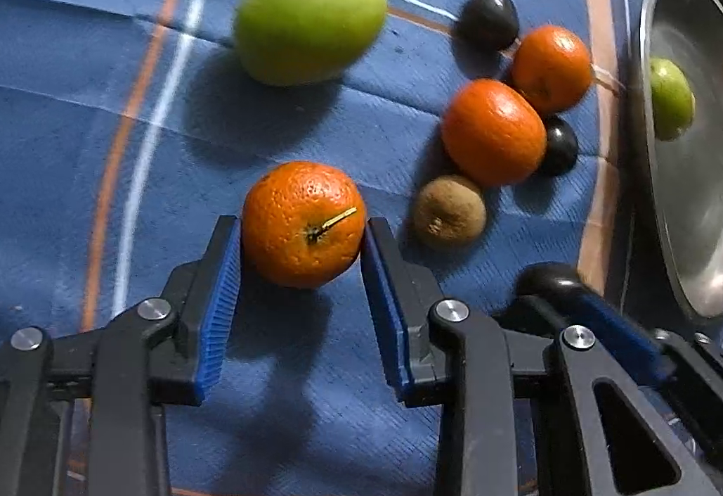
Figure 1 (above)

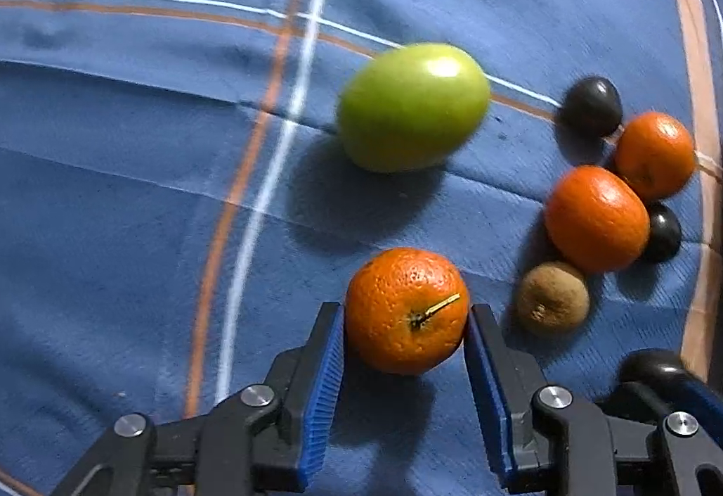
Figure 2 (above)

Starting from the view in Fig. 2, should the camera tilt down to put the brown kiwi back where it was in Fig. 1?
yes
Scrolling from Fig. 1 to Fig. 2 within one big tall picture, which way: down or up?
up
